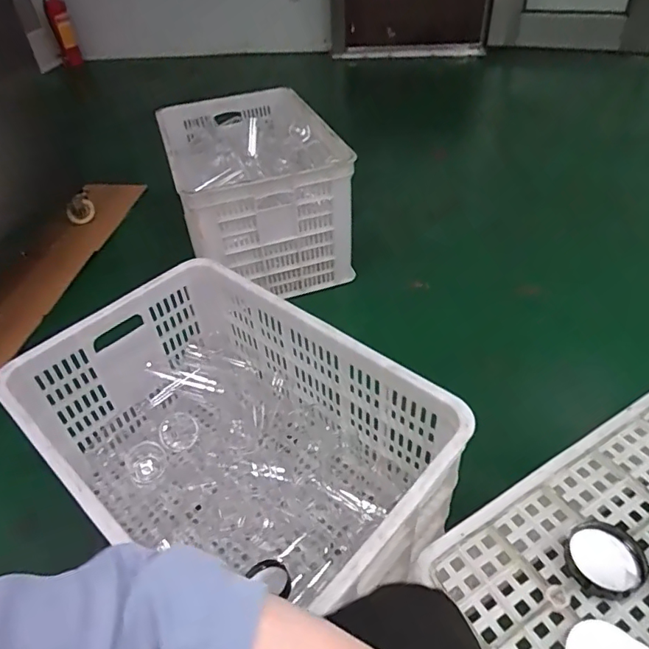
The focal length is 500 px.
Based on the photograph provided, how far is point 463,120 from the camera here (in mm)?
2000

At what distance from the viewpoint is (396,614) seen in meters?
0.40

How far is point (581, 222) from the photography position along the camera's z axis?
2006 millimetres

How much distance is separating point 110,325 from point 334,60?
2203 millimetres

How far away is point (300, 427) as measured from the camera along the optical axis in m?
0.99

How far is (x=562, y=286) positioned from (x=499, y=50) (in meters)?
1.17

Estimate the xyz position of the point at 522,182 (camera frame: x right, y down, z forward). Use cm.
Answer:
(78.1, -56.1, 200.7)

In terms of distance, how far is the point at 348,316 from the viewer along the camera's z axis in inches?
56.43

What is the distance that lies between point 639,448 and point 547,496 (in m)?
0.13

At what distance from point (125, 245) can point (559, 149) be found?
167.8 centimetres

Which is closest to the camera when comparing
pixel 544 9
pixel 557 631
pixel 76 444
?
pixel 557 631

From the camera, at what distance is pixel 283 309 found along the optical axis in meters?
0.83

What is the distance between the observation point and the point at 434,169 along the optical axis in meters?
1.95

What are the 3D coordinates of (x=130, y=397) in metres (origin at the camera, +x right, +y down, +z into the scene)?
(-0.358, 0.135, 0.918)

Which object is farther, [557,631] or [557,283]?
[557,283]

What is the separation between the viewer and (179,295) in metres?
0.92

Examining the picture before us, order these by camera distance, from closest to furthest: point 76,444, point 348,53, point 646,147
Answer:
point 76,444
point 646,147
point 348,53

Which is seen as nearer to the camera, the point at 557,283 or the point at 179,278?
the point at 179,278

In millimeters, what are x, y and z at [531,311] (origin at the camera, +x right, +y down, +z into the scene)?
(838, -54, 2065)

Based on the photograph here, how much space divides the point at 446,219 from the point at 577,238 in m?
0.53

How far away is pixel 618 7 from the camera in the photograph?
2101 mm

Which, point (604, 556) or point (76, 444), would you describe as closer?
point (604, 556)

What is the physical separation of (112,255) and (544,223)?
1.60m
